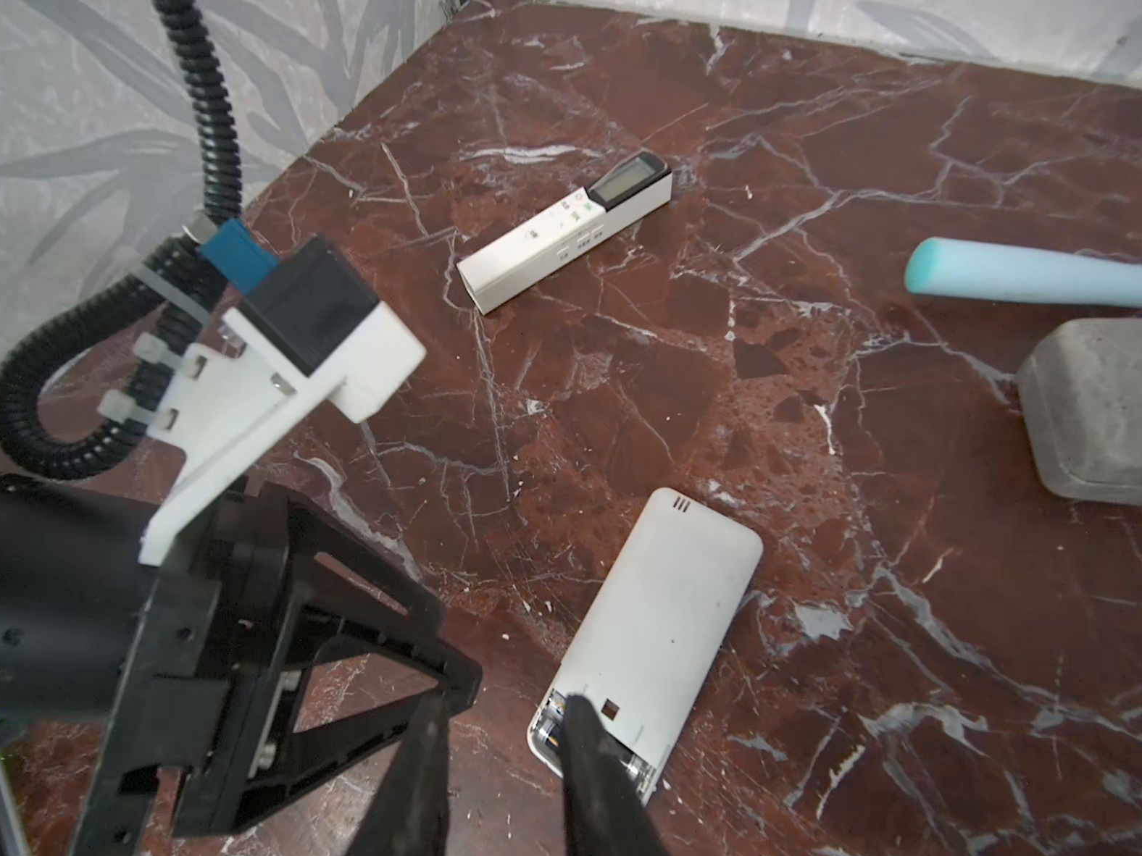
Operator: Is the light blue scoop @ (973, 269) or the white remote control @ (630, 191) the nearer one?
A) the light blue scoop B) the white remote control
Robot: A) the light blue scoop
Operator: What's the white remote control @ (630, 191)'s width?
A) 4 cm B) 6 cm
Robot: A) 4 cm
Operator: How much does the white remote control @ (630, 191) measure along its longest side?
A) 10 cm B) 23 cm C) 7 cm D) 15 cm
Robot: D) 15 cm
